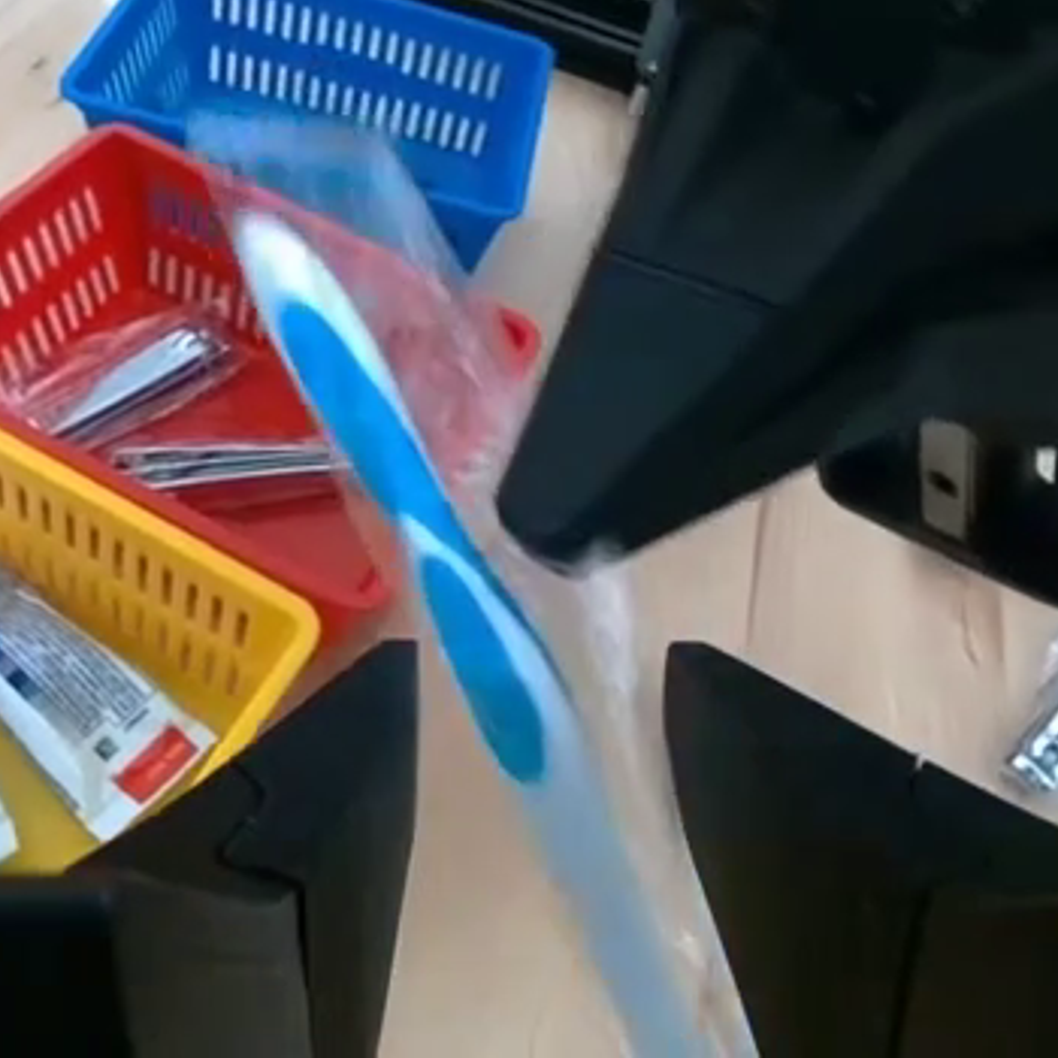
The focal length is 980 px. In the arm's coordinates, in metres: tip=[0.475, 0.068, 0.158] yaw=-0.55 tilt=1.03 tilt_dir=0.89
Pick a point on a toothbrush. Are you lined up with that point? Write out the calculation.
Toothbrush: pixel (515, 693)
Going straight down, the gripper lands at: (547, 696)
Gap right in the image: about -0.004 m
Gap up in the image: about 0.000 m
Image right, in the arm's axes = (cos(yaw), sin(yaw)) = (cos(-0.55), sin(-0.55)) = (0.853, -0.523)
Image up, in the arm's axes = (-sin(yaw), cos(yaw)) = (0.523, 0.853)
Move = gap right * image right + gap up * image up = -0.004 * (0.853, -0.523) + 0.000 * (0.523, 0.853) = (-0.003, 0.002) m
Goal = tip + move = (0.475, 0.068) + (-0.003, 0.002) = (0.472, 0.070) m
Distance to move = sqrt((-0.003)^2 + 0.002^2) = 0.004 m
Lined up (within 0.02 m)? 0.004 < 0.02, so yes
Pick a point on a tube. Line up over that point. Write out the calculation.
Tube: pixel (104, 730)
Going straight down, the gripper lands at: (547, 696)
Gap right in the image: about -0.072 m
Gap up in the image: about 0.058 m (as if seen from straight overhead; perspective puts the point's pixel below the landing spot)
Image right, in the arm's axes = (cos(yaw), sin(yaw)) = (cos(-0.55), sin(-0.55)) = (0.853, -0.523)
Image up, in the arm's axes = (-sin(yaw), cos(yaw)) = (0.523, 0.853)
Move = gap right * image right + gap up * image up = -0.072 * (0.853, -0.523) + 0.058 * (0.523, 0.853) = (-0.031, 0.087) m
Goal = tip + move = (0.475, 0.068) + (-0.031, 0.087) = (0.444, 0.155) m
Distance to move = sqrt((-0.031)^2 + 0.087^2) = 0.092 m
Already lined up (within 0.02 m)? 0.092 >= 0.02, so no
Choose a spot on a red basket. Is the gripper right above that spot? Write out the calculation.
Red basket: pixel (92, 252)
Going straight down, the gripper lands at: (547, 696)
Gap right in the image: about -0.105 m
Gap up in the image: about 0.205 m
Image right, in the arm's axes = (cos(yaw), sin(yaw)) = (cos(-0.55), sin(-0.55)) = (0.853, -0.523)
Image up, in the arm's axes = (-sin(yaw), cos(yaw)) = (0.523, 0.853)
Move = gap right * image right + gap up * image up = -0.105 * (0.853, -0.523) + 0.205 * (0.523, 0.853) = (0.018, 0.230) m
Goal = tip + move = (0.475, 0.068) + (0.018, 0.230) = (0.493, 0.298) m
Distance to move = sqrt(0.018^2 + 0.230^2) = 0.231 m
Lined up (within 0.02 m)? 0.231 >= 0.02, so no
